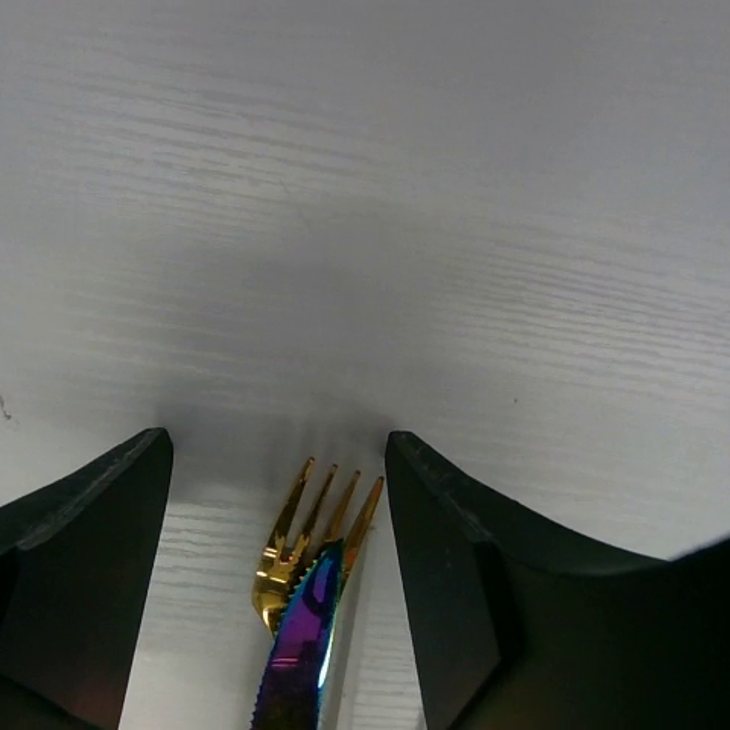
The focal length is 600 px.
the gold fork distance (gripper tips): 3 cm
